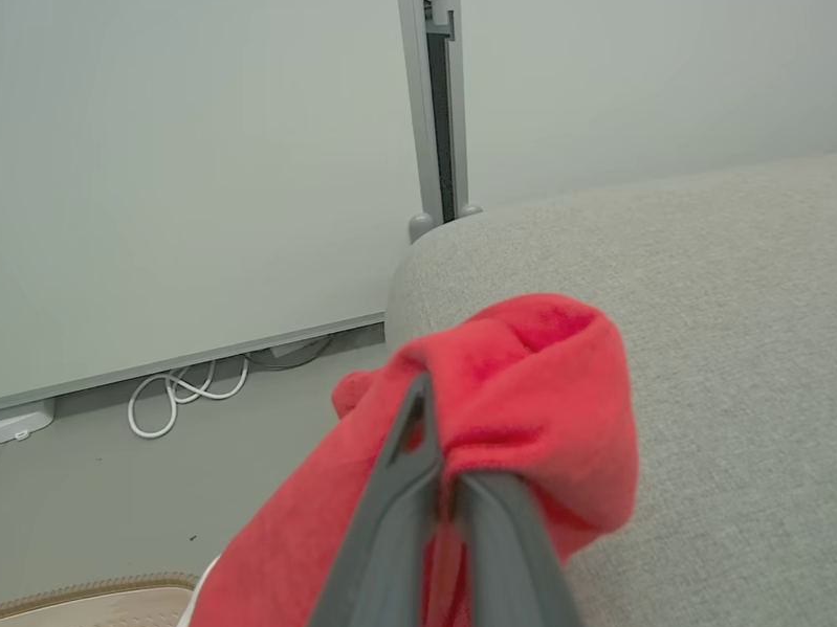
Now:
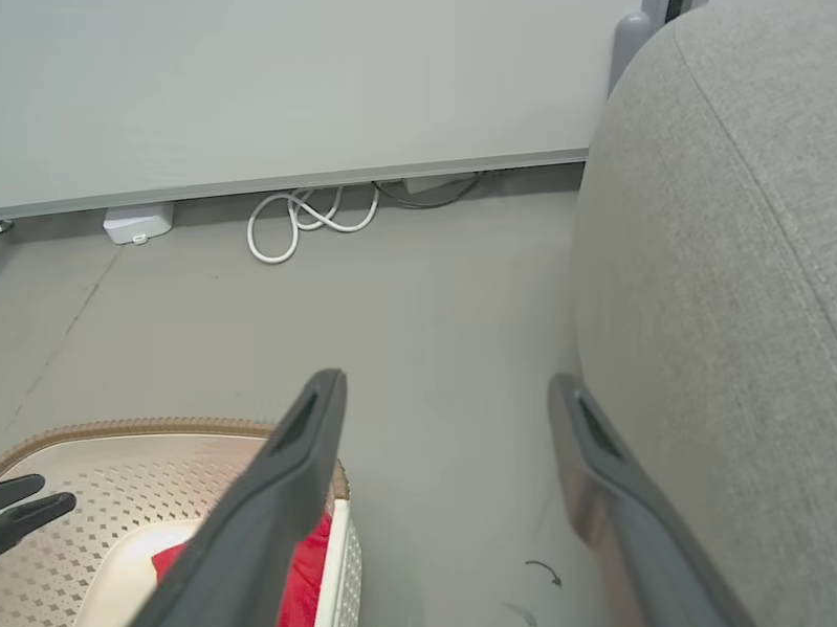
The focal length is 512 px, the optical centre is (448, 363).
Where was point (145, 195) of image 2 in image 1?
[22, 396]
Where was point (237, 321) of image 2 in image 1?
[123, 496]
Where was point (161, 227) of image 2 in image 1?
[43, 421]
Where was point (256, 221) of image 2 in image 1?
[136, 402]
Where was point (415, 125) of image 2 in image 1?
[268, 307]
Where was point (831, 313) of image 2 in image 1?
hidden
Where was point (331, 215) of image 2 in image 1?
[206, 386]
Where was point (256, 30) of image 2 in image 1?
[124, 256]
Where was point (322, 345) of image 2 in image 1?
[204, 503]
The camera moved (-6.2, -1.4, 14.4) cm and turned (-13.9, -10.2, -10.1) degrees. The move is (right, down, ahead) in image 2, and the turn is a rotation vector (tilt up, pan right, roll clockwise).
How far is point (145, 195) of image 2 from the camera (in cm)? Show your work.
Match in image 1: (22, 396)
Lens distortion: too large to triangulate
Depth by eye ~ 73.6 cm
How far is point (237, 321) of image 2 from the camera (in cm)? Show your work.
Match in image 1: (123, 496)
Lens distortion: small
With the camera's turn undone = (123, 496) rotated by (13.9, 10.2, 10.1) degrees = (238, 319)
Parallax in y = 319 - 321 = -2 px, too small to triangulate
Depth by eye ~ 66.4 cm
